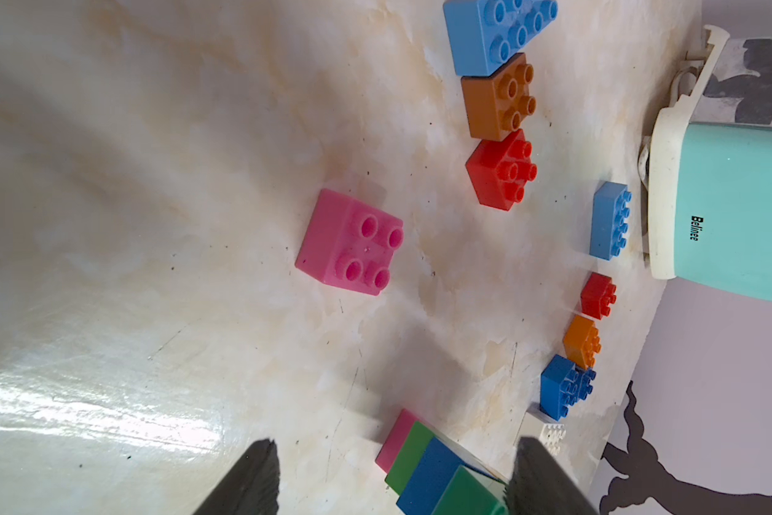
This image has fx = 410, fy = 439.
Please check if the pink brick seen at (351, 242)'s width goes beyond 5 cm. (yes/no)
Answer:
No.
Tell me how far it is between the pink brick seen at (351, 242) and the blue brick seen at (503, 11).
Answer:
Approximately 11.4 cm.
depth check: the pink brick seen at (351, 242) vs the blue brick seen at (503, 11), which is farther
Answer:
The blue brick.
